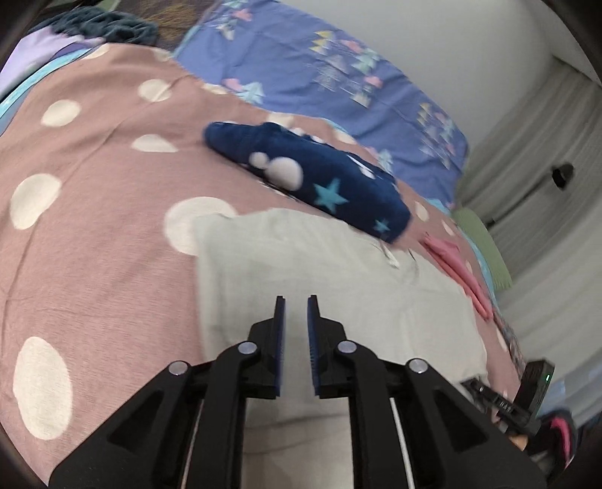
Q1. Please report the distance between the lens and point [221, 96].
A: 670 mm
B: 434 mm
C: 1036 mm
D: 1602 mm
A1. B

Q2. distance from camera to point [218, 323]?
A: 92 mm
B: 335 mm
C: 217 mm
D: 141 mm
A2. D

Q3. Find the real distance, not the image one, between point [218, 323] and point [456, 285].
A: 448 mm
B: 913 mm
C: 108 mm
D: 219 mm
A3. A

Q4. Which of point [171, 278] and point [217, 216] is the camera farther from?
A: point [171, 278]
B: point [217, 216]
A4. B

